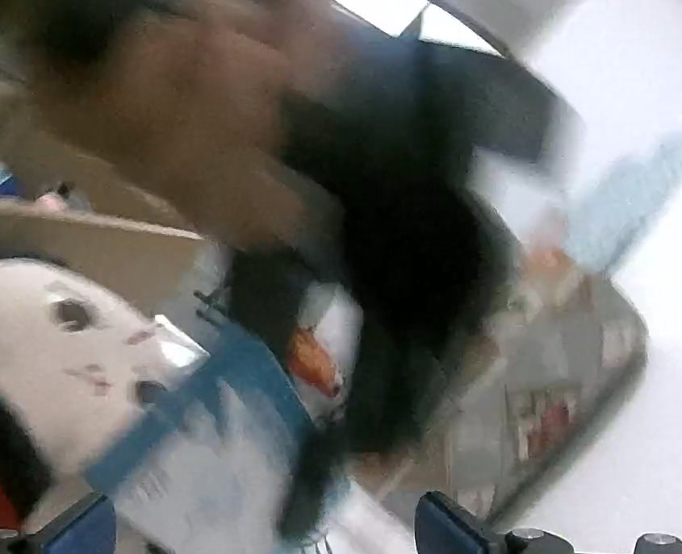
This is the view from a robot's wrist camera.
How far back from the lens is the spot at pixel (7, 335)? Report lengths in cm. 18.7 centimeters
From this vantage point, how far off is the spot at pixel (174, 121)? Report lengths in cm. 15.3 centimeters
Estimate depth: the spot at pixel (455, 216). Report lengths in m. 0.171 meters
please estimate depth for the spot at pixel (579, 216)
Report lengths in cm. 199.5 centimeters
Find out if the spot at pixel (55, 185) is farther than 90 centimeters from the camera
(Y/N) N
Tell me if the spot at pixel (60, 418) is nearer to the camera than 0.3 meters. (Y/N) Y
